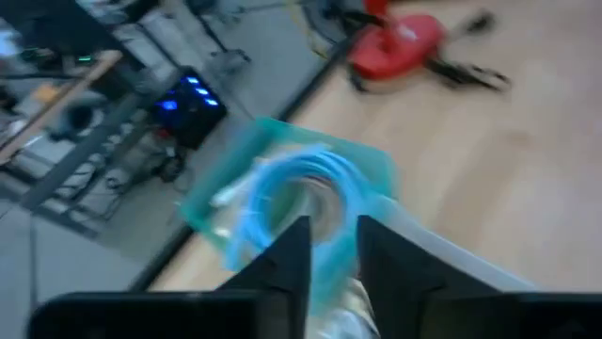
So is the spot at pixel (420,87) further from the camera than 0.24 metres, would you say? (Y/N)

Y

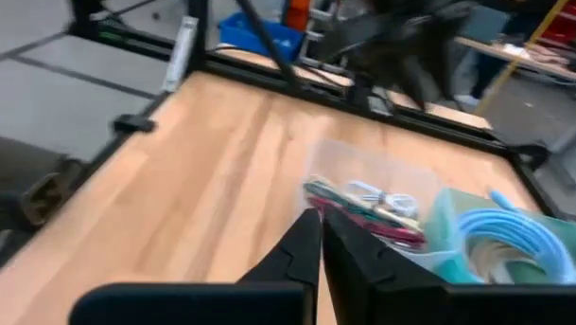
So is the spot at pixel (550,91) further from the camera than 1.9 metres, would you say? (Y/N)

Y

